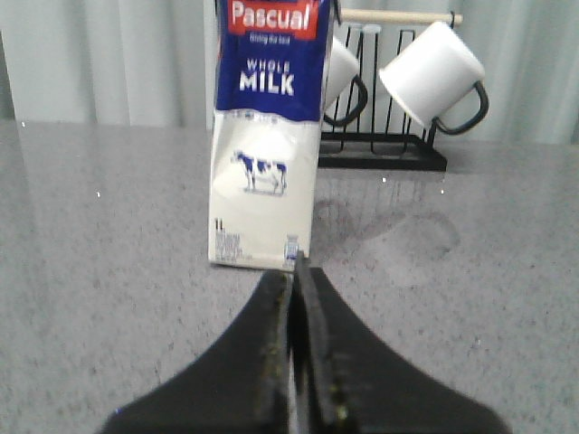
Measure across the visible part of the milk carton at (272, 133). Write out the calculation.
Actual size ~ 7.2 cm
Endpoints: (212, 131), (321, 136)
Apparent size = sqrt((321 - 212)**2 + (136 - 131)**2) = 109 px
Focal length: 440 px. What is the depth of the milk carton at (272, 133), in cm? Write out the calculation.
Distance = focal length * actual size / apparent size = 440 * 7.2 / 109 = 29.1 cm
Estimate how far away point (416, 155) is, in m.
0.61
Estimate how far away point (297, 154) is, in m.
0.29
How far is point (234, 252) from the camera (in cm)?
32.3
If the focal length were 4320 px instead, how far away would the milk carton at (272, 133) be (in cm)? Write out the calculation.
Distance = focal length * actual size / apparent size = 4320 * 7.2 / 109 = 285.4 cm
